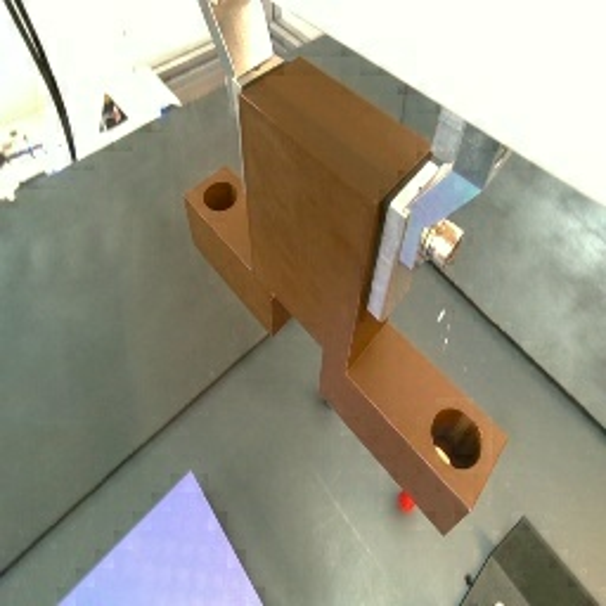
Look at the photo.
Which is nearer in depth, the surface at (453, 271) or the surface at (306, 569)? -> surface at (306, 569)
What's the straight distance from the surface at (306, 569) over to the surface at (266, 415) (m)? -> 0.118
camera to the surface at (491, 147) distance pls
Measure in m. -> 0.090
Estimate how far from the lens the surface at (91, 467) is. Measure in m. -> 0.348
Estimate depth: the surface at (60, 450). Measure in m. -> 0.333
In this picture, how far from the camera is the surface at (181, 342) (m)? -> 0.383
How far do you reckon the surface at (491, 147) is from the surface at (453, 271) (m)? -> 0.421
